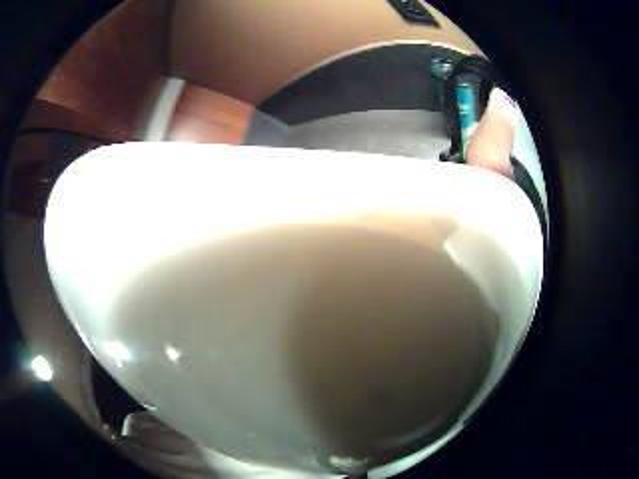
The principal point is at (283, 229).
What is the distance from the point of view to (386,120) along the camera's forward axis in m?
0.309

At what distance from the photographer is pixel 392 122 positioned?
29.7 cm

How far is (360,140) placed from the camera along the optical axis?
0.373 meters

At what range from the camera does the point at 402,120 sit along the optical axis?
275 mm

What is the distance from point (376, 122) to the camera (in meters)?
0.333

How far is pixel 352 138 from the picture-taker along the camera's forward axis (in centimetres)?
39.4

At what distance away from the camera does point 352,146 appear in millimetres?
394

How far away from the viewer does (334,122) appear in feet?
1.458
